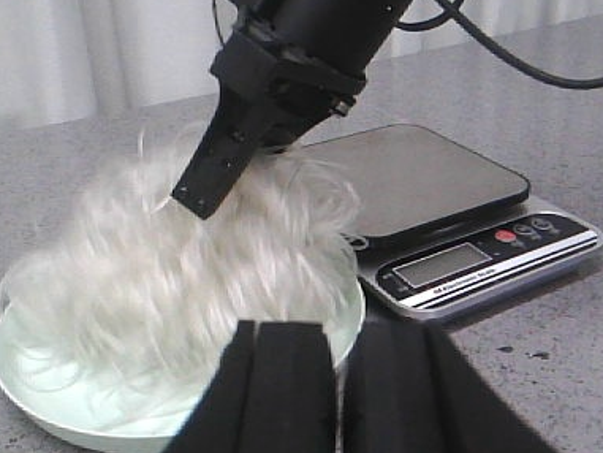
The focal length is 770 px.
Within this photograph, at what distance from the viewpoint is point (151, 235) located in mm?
372

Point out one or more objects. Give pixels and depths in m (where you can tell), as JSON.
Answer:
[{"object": "scale", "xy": [421, 176]}, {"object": "plate", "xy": [102, 422], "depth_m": 0.350}, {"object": "vermicelli", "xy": [184, 271], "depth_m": 0.365}]

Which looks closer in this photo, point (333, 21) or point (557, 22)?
point (333, 21)

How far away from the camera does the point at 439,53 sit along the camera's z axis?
89.1cm

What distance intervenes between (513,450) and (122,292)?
306mm

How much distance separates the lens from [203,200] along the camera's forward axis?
0.346 meters

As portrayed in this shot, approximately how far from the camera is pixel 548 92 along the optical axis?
0.748 metres

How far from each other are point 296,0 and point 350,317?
0.160m

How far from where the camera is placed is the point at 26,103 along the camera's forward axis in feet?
2.363

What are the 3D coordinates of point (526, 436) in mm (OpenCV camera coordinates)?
(24, 23, 84)

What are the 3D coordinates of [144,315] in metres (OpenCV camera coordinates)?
(-0.072, 0.041, 0.364)

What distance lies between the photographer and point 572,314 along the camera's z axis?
0.416 m

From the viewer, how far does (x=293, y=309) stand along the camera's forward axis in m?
0.358

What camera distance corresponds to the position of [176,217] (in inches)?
14.62

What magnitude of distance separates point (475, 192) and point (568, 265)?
2.84 inches

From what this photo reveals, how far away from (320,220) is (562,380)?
0.456 ft

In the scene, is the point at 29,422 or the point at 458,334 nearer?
the point at 29,422

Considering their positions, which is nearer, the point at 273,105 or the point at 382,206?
the point at 273,105
